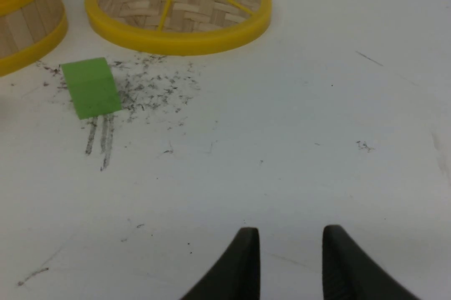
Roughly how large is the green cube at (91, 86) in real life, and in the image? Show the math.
Real span ≈ 4.0 cm
Endpoints: (84, 60), (100, 115)
Span in pixels = √((100 − 84)² + (115 − 60)²) = 57 px
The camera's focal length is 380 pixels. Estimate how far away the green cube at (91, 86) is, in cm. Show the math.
Depth = focal length × real span / span in pixels = 380 × 4.0 / 57 = 26.7 cm
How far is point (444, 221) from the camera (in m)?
0.239
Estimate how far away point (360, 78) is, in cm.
33.9
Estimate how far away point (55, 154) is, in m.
0.253
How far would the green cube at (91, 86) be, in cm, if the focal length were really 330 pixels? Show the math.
Depth = focal length × real span / span in pixels = 330 × 4.0 / 57 = 23.2 cm
